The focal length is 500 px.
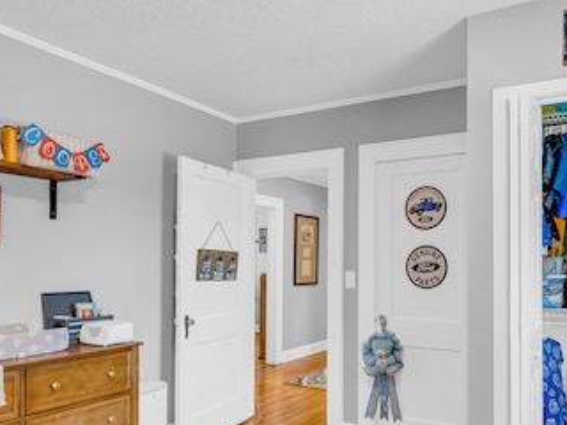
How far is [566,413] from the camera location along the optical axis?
2410mm

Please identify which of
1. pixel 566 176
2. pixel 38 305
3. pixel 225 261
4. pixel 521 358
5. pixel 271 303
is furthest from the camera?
pixel 271 303

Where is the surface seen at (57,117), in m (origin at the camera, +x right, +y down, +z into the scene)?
(-1.26, -0.52, 3.16)

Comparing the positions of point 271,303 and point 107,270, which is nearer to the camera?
point 107,270

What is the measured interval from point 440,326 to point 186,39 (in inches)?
92.6

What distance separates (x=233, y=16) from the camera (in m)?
2.65

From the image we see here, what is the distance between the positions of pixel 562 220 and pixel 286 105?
223cm

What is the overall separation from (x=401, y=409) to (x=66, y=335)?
2.17 m

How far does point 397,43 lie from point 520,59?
0.74 meters

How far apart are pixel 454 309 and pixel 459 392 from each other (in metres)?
0.56

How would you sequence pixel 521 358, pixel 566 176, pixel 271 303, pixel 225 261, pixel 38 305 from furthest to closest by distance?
pixel 271 303, pixel 225 261, pixel 38 305, pixel 566 176, pixel 521 358

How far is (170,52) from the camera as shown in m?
3.12

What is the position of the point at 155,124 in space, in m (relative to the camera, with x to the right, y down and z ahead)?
(-0.85, -0.59, 3.71)

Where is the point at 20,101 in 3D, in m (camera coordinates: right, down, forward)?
(-1.38, -0.57, 3.00)

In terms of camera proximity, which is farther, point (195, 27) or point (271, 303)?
point (271, 303)

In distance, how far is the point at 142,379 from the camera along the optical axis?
11.2 feet

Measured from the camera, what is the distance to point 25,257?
2.93 m

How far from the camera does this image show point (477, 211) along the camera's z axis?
2.27m

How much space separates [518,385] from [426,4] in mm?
1800

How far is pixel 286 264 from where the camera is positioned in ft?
20.6

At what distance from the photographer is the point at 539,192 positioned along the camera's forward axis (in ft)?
7.49

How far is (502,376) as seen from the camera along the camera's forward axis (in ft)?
6.78

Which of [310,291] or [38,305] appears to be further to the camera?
[310,291]
